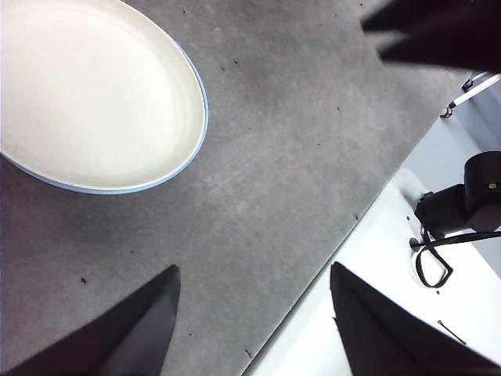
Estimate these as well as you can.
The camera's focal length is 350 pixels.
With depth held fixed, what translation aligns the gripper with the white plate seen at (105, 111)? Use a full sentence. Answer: The planar move that aligns the end effector with the white plate seen at (105, 111) is 14 centimetres left and 2 centimetres up.
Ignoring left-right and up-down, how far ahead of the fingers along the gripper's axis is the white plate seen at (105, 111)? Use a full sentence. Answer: Along where the gripper points, the separation between its tips and the white plate seen at (105, 111) is 22 centimetres.
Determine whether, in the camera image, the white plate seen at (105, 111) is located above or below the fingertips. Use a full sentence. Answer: In the camera image, the white plate seen at (105, 111) is above the fingertips.
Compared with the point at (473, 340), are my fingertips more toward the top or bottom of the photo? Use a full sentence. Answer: The fingertips are closer to the top edge than the point at (473, 340).
